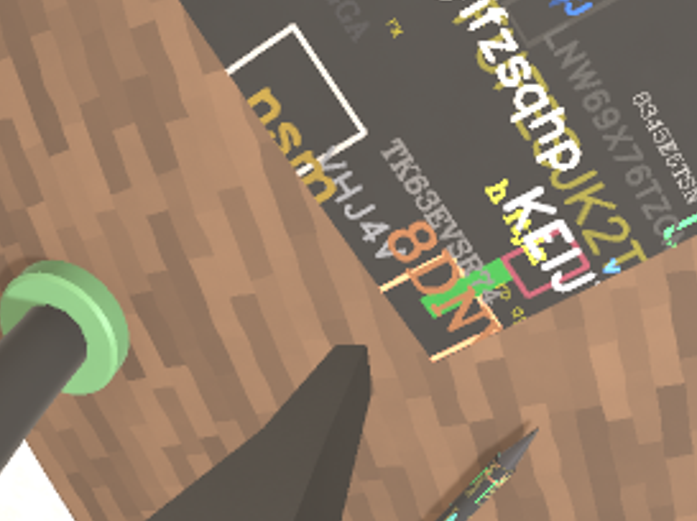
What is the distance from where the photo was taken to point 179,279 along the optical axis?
0.502 m

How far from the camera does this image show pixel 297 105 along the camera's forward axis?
436 millimetres

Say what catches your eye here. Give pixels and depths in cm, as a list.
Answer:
- marker (478, 491): 50.8 cm

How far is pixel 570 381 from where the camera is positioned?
1.555 ft

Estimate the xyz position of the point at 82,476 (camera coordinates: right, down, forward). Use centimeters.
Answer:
(-20.4, 15.9, 60.3)

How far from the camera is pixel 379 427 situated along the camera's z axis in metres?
0.519

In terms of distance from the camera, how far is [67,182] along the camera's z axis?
0.490 m

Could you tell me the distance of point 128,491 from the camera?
599mm

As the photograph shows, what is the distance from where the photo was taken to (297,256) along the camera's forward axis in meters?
0.476

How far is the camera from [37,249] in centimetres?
51.7
